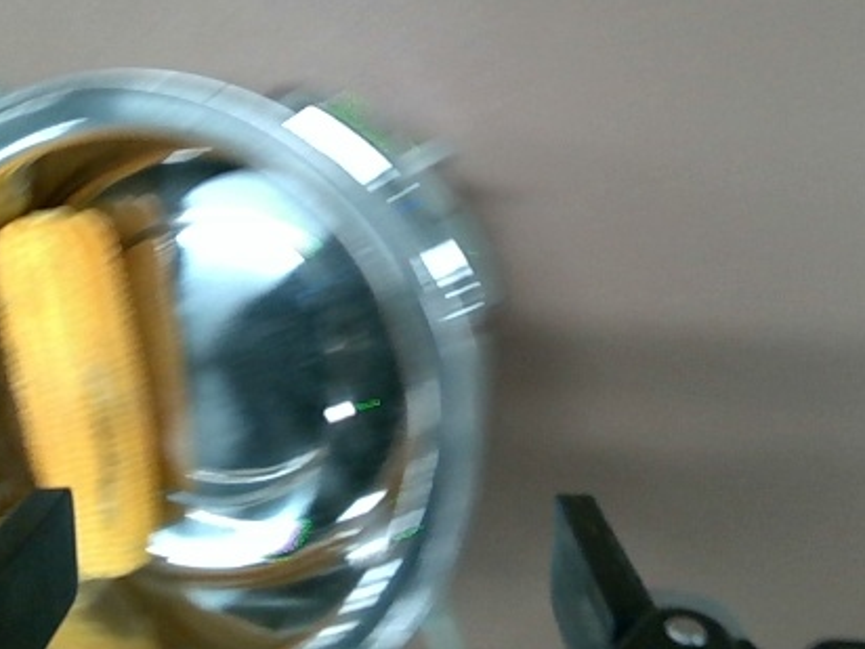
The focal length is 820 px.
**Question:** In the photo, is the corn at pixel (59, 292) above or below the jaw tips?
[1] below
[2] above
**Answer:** [2]

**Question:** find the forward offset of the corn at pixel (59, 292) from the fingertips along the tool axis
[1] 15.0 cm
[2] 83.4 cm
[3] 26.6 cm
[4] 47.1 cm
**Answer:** [1]

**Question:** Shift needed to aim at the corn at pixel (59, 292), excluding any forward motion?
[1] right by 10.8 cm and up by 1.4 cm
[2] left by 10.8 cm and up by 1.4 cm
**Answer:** [2]

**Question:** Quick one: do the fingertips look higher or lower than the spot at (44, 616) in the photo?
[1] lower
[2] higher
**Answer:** [2]

